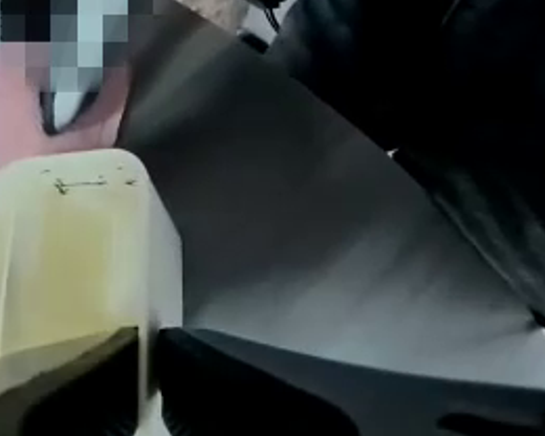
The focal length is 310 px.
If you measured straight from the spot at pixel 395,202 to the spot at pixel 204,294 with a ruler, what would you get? 5.5 inches
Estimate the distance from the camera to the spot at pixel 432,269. 8.7 inches
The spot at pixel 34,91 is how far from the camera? 3.9 inches
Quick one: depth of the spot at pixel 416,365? 8.0 inches
